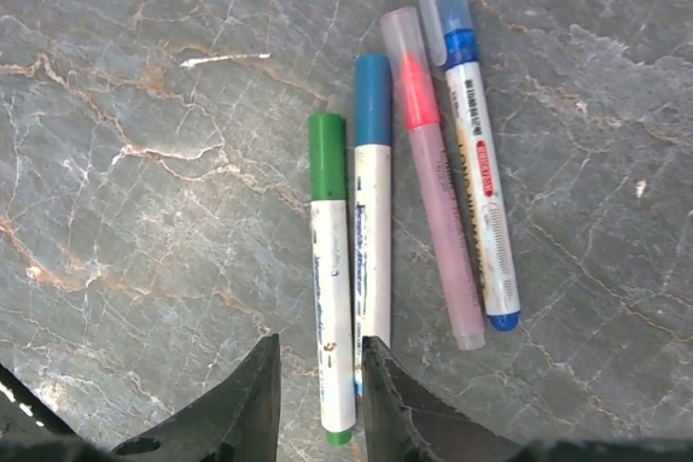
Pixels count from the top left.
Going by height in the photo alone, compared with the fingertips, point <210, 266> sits higher.
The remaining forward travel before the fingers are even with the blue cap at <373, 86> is 8.4 cm.
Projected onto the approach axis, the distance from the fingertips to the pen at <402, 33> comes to 9.7 cm.
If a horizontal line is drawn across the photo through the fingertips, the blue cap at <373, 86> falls above it.
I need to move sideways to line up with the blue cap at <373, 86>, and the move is 1.7 cm right.
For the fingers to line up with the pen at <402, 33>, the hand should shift 2.7 cm right.
